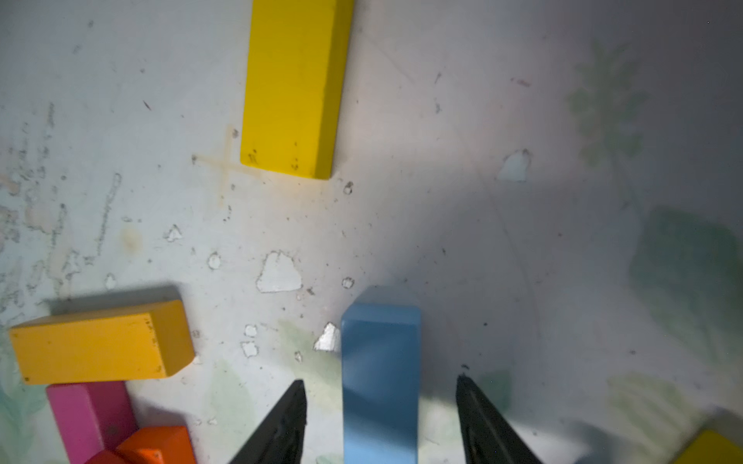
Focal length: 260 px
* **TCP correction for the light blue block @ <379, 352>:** right 0.1 inches, up 0.4 inches
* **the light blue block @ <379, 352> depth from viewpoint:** 3.7 inches
